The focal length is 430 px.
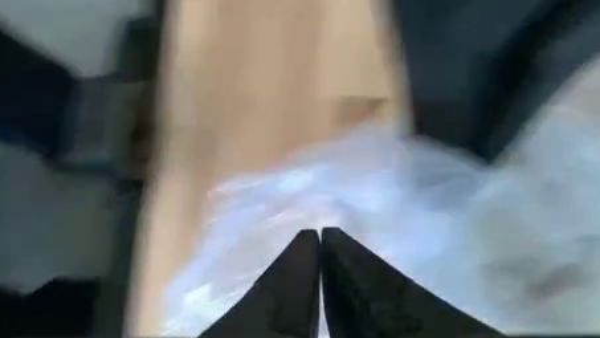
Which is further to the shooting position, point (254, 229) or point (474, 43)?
point (254, 229)

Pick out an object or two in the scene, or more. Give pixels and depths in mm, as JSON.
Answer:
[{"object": "bubble wrap", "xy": [311, 207], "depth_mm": 248}]

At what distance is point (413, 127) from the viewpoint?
134 millimetres

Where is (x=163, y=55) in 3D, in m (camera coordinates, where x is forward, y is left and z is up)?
(0.268, 0.086, 0.072)

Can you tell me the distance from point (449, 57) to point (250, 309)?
3.52 inches

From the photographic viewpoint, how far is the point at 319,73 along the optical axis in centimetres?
26.4

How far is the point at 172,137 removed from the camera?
0.258m

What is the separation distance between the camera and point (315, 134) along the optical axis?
0.257 metres

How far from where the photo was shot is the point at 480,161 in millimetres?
125

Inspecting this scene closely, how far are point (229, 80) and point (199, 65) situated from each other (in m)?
0.022

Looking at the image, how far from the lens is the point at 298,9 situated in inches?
10.75

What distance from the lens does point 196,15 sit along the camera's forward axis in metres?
0.273

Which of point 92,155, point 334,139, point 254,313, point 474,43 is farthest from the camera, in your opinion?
point 334,139

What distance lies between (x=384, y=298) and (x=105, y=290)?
0.721ft

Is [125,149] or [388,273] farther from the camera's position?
[125,149]

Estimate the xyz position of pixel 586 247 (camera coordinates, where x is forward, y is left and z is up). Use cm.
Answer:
(23.7, -15.6, -4.3)

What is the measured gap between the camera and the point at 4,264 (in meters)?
0.802

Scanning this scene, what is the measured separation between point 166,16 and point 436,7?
206 millimetres
